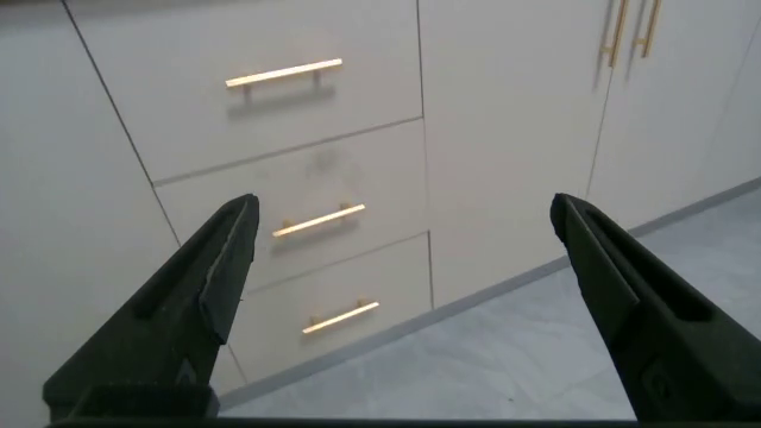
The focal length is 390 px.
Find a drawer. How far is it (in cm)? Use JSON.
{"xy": [173, 48], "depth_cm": 43.8}
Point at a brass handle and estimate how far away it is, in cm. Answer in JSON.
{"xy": [363, 307], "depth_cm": 77.9}
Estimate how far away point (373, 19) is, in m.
0.517
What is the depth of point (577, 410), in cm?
68.9
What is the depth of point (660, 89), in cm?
80.3
